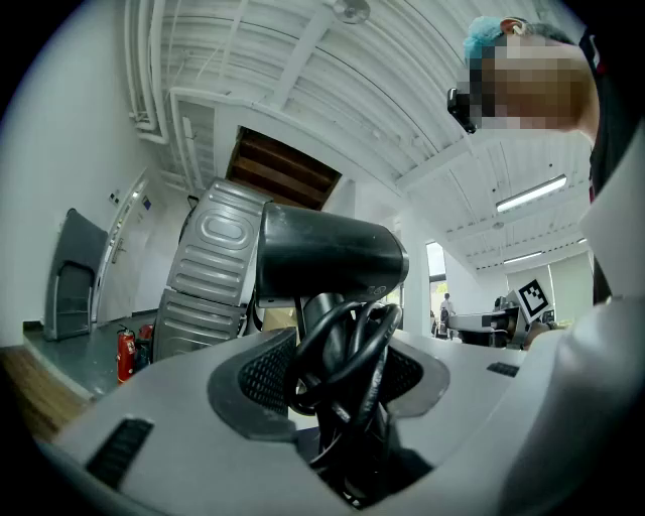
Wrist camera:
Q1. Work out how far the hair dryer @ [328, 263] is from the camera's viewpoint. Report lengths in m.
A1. 0.11 meters.

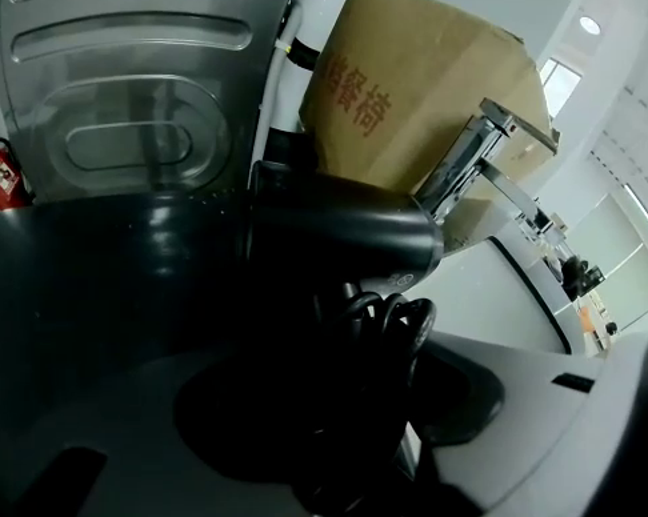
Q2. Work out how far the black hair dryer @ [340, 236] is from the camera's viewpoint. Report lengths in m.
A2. 0.10 meters.

